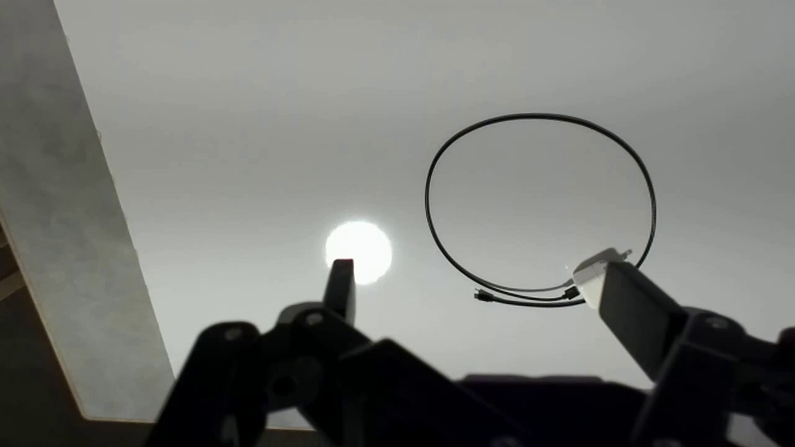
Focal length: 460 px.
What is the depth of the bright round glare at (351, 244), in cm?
58.7
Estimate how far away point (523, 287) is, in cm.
58.5
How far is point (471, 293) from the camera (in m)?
0.593
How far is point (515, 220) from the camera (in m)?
0.541
